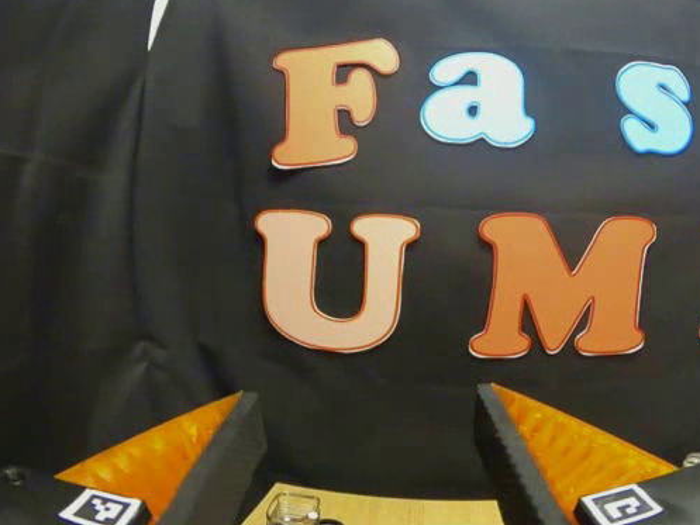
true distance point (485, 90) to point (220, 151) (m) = 0.556
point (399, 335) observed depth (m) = 0.788
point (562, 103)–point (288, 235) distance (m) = 0.603
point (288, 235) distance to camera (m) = 0.836
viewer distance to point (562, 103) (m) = 0.742
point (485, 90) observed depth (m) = 0.771
